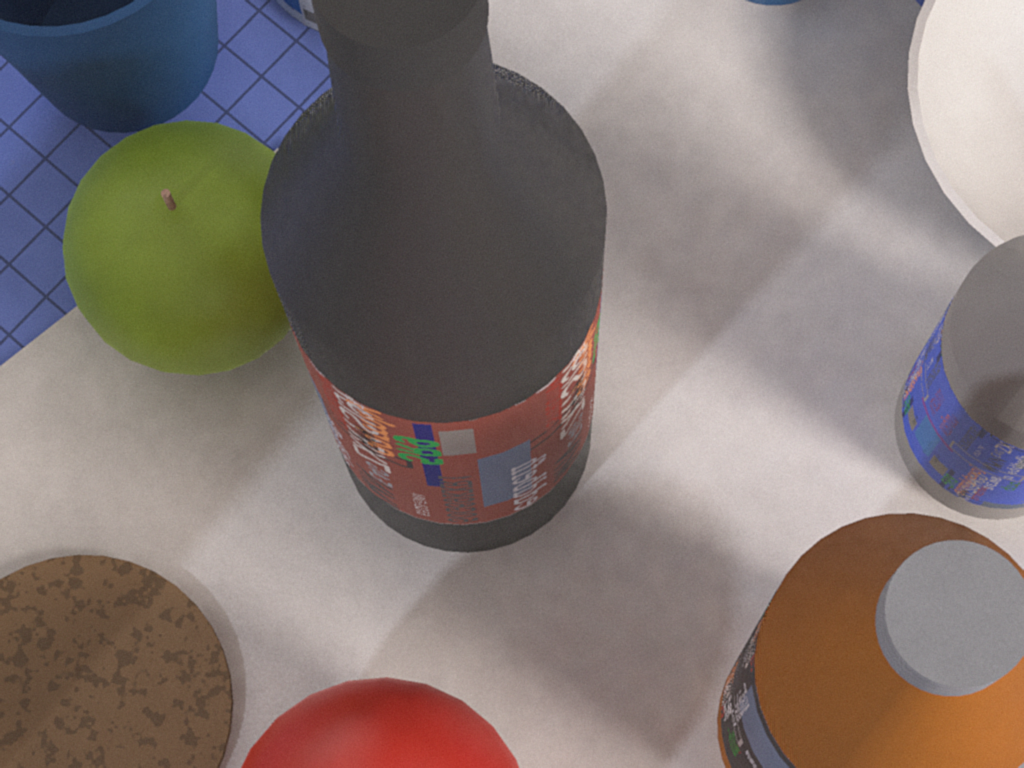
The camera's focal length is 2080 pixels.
need distance the spot at (657, 611) to the bottle at pixel (441, 272)
Answer:
Roughly 22.5 centimeters in a straight line.
need distance the spot at (968, 588) to the spot at (69, 76)
Answer:
Roughly 31.6 centimeters in a straight line.
need distance the spot at (386, 205) to the spot at (139, 395)
Answer:
Roughly 25.3 centimeters in a straight line.
need distance the spot at (685, 47) to the spot at (163, 659)
Answer:
Roughly 25.3 centimeters in a straight line.
Is the spot at (139, 395) nearer the camera than the spot at (968, 588) is? Answer yes or no.
Answer:
no
Which is more close to camera, the bottle at pixel (441, 272) or the spot at (685, 47)?
Answer:
The bottle at pixel (441, 272), it seems.
What's the distance from my viewpoint to the spot at (163, 659)?
Answer:
I'd estimate 61.2 centimeters.
